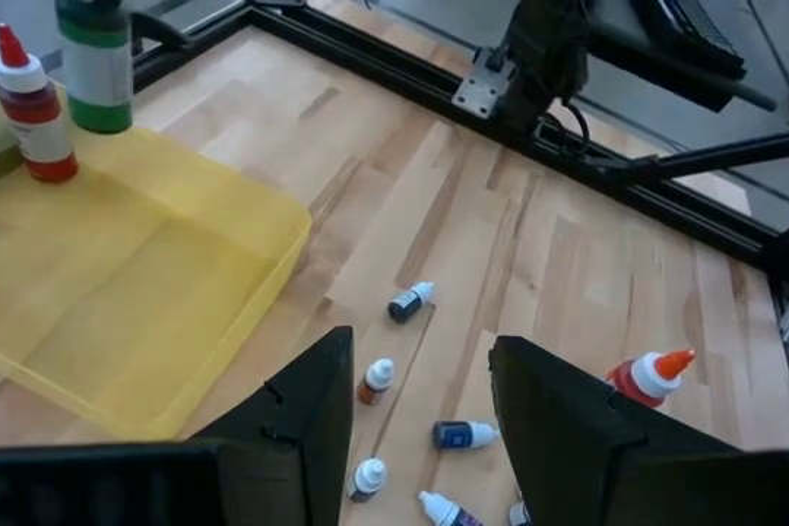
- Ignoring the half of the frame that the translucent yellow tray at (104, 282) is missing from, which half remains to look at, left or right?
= left
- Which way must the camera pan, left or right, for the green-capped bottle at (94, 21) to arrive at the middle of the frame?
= left
